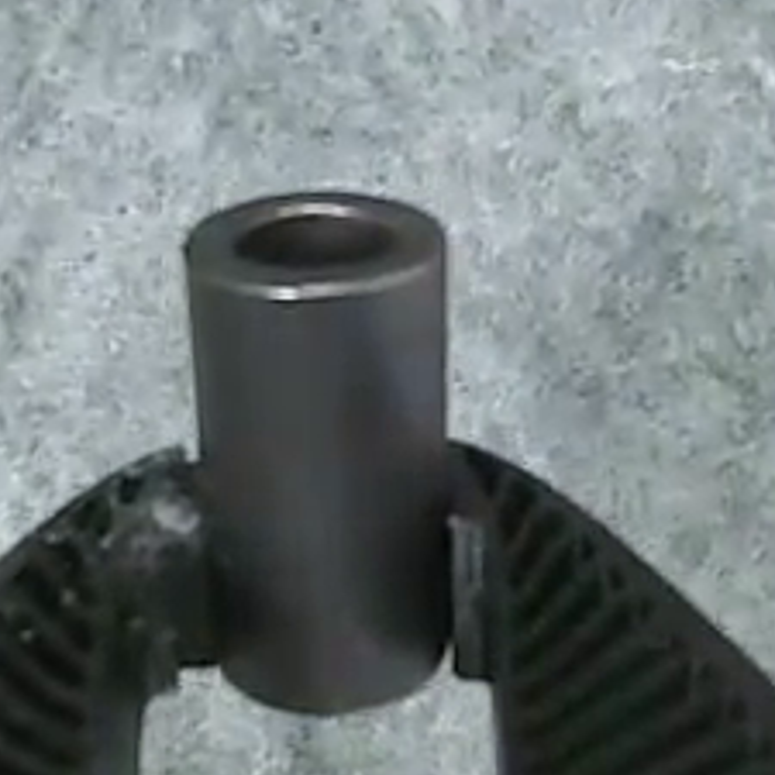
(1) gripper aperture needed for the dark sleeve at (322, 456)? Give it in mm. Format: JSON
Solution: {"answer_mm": 19}
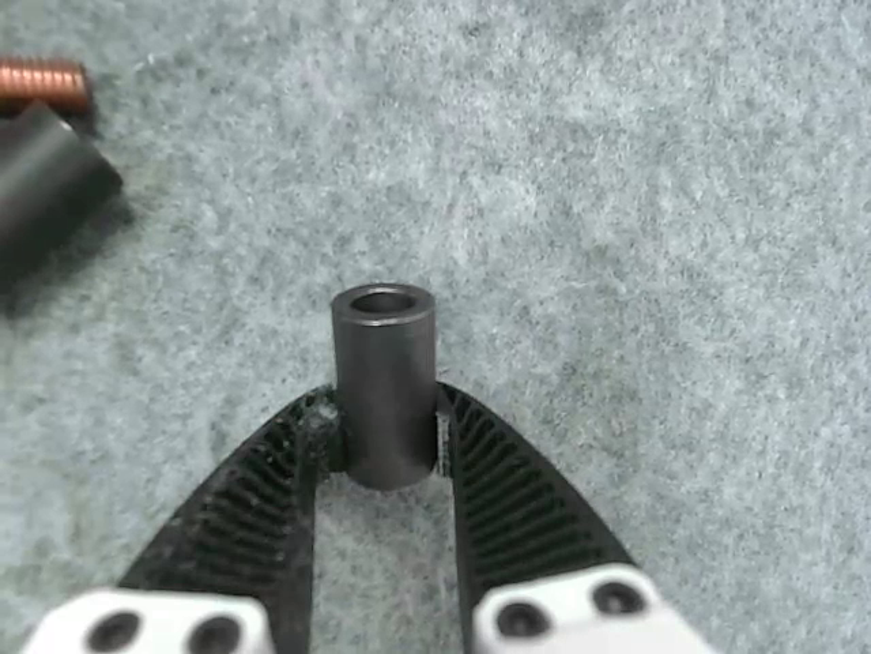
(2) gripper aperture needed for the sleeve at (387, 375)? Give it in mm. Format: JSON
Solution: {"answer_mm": 19}
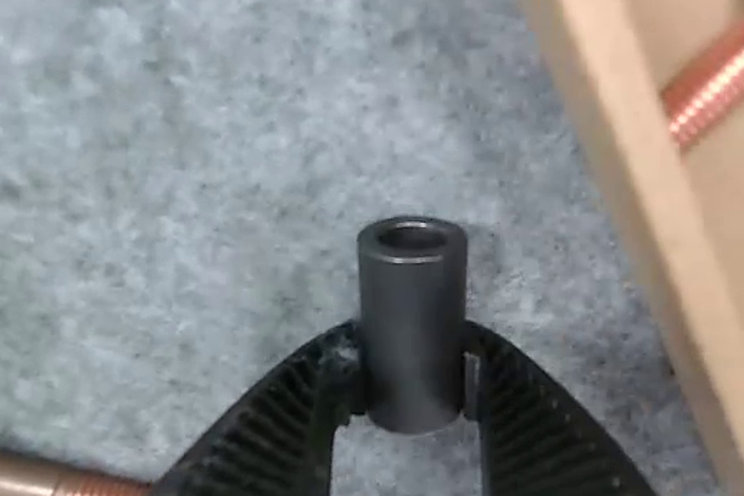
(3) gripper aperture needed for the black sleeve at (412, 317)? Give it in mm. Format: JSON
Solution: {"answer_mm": 19}
